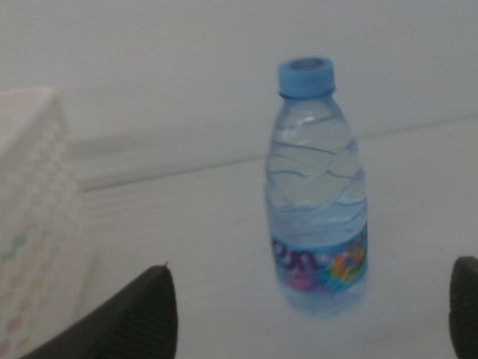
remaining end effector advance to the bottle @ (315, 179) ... 142 millimetres
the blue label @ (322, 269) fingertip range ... 168 millimetres
